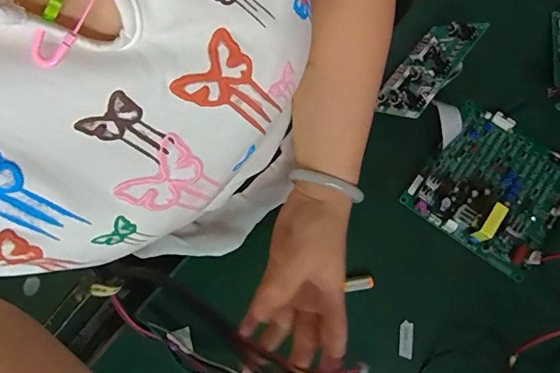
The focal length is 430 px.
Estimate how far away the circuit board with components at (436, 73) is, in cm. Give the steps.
Endpoints: (467, 23), (390, 115)
Real span ≈ 16.2 cm
Span in the image = √((467 - 390)² + (115 - 23)²) = 120 px
Depth = focal length × real span / span in the image = 430 × 16.2 / 120 = 58.0 cm
